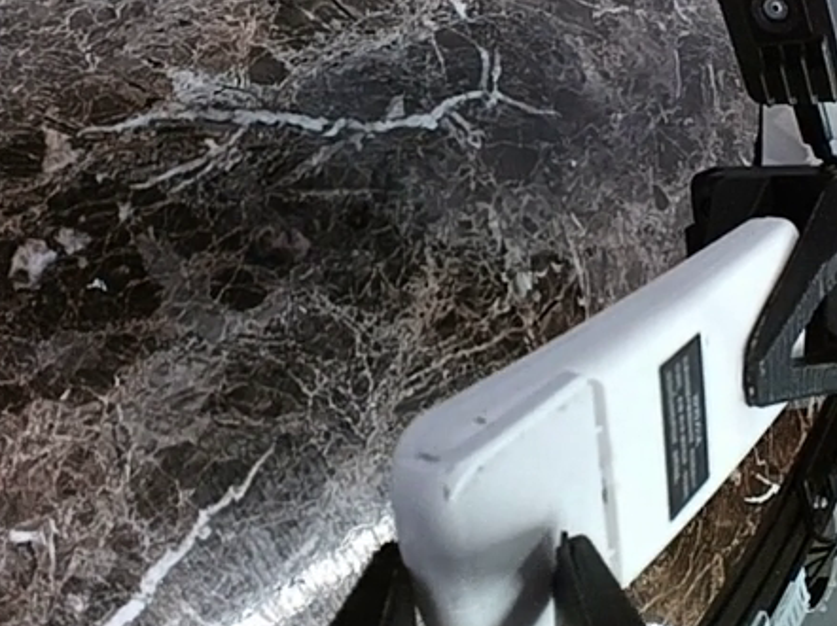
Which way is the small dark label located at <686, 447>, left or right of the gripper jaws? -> right
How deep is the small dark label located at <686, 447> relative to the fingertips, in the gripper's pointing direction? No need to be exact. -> 0.03 meters
